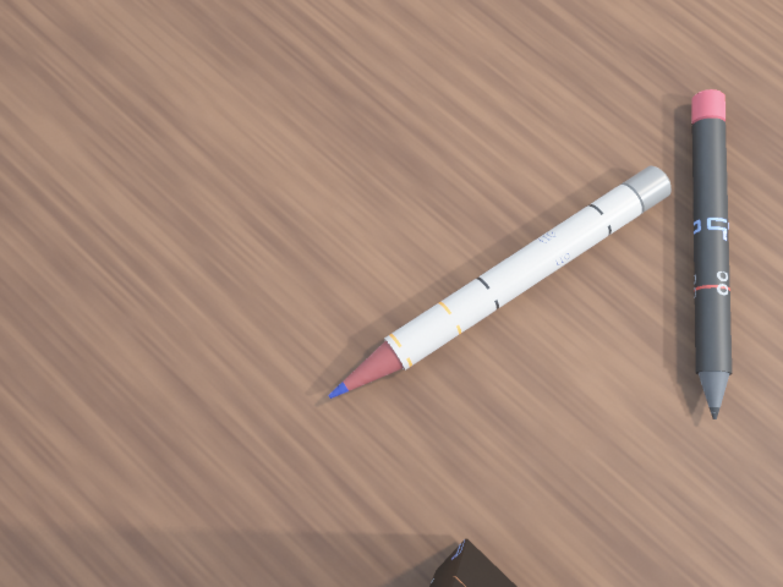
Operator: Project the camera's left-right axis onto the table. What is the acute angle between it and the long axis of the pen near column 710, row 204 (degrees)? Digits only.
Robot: 85
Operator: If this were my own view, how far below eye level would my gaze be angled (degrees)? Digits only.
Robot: 75
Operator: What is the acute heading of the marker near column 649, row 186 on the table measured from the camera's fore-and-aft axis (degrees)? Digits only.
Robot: 55
